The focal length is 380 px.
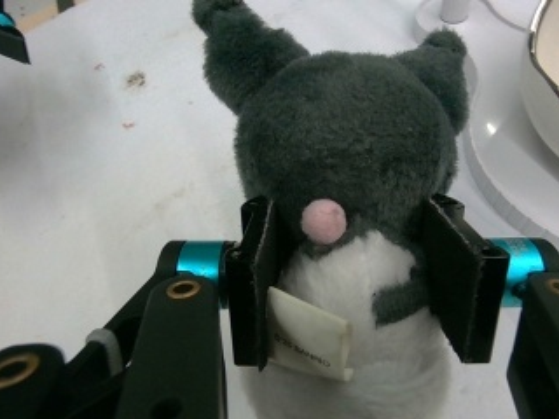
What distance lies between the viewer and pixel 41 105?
0.36m

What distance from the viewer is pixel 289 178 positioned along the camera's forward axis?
0.282ft

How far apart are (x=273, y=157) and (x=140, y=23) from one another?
37.9 cm

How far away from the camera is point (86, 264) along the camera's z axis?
0.26 meters

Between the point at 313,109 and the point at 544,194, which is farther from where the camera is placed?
the point at 544,194

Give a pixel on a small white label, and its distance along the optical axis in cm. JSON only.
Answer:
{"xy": [310, 344], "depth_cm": 7.5}

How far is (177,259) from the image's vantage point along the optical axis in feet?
0.27

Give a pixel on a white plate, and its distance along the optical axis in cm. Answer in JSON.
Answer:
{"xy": [551, 213], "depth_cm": 18.6}

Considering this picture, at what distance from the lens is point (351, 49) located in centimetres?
30.1

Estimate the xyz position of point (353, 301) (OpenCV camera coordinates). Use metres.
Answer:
(0.016, 0.019, 0.079)

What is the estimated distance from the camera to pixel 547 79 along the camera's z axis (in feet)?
0.52

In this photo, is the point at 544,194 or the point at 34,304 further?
the point at 34,304

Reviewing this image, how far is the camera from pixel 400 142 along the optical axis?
0.08 meters

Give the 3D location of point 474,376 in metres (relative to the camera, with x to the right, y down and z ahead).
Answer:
(0.091, 0.078, 0.170)

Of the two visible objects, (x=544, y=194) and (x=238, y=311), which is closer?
(x=238, y=311)

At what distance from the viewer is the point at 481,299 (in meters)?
0.07

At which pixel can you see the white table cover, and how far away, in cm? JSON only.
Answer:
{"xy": [70, 175], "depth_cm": 30.2}

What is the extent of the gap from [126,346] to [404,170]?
0.216 ft

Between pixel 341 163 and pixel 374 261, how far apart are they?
0.02m

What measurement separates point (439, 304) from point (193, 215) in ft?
0.64
